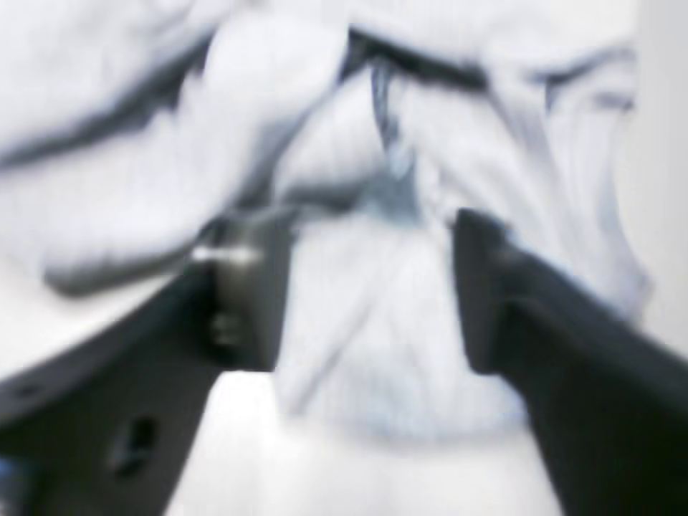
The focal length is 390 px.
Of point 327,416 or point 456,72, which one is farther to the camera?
point 456,72

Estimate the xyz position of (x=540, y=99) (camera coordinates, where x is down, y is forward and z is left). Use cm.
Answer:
(-11.4, 27.5, -14.2)

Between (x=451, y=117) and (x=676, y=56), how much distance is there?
0.21 m

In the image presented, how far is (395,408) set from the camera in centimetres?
20.4

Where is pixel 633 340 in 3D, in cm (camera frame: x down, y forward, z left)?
(1.3, 5.8, -4.5)

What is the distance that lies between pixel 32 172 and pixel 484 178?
26.3 centimetres

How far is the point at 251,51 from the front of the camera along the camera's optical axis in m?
0.27

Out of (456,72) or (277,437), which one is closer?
(277,437)

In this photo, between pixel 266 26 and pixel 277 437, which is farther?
pixel 266 26

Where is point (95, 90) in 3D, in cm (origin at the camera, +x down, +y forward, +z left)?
(-10.0, 24.4, 14.8)

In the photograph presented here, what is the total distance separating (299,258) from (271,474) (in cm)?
10.9

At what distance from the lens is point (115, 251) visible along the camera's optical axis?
0.21 m

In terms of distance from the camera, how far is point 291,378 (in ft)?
0.67

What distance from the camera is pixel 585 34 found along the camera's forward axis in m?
0.30

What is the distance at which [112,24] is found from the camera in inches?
10.19

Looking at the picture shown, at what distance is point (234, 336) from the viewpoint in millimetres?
89

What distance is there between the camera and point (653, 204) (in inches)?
10.12

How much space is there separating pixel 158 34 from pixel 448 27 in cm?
20.2

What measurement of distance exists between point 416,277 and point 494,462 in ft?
0.35

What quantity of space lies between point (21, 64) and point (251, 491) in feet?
0.91

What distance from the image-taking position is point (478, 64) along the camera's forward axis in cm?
28.0
